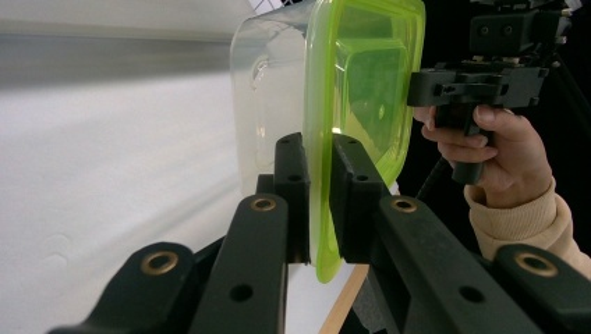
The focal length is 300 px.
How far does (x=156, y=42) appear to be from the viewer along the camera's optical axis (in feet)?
0.915

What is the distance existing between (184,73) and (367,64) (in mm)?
183

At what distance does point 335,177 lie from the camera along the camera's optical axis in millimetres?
100

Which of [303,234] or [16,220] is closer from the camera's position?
[303,234]

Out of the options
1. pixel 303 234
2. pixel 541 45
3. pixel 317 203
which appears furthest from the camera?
pixel 541 45

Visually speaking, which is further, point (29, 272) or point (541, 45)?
point (541, 45)

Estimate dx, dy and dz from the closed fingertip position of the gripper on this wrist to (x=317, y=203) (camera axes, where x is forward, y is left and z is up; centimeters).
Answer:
(0.4, -0.3, -1.8)

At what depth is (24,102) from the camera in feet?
0.592

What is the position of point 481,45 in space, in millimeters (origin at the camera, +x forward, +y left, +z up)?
(262, -162, 107)

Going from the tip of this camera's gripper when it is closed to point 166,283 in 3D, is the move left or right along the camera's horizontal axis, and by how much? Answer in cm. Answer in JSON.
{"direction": "left", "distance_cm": 2.7}

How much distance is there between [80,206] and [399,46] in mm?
222

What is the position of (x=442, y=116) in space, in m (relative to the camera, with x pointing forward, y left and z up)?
(0.280, -0.136, 0.048)

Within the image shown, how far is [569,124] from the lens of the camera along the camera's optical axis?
90.7 cm

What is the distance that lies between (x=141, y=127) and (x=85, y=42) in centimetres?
7.7

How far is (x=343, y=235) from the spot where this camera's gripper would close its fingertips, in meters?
0.033

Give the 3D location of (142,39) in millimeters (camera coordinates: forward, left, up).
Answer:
(268, 136, 114)

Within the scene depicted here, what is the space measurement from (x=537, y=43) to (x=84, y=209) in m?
0.349

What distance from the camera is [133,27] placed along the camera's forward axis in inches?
9.84

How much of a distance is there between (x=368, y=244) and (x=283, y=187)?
0.030 metres

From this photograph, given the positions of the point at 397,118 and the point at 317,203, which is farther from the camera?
the point at 397,118

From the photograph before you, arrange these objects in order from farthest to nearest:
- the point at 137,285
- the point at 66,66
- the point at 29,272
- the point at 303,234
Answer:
the point at 66,66, the point at 29,272, the point at 303,234, the point at 137,285

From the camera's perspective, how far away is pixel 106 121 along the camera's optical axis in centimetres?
21.2

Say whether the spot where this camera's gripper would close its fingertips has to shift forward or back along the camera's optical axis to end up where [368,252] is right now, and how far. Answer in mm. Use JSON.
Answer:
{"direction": "back", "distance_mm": 20}

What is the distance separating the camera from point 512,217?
0.309 meters

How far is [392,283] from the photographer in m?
0.074

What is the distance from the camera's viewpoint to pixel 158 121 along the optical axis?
0.792 ft

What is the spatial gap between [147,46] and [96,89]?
74 millimetres
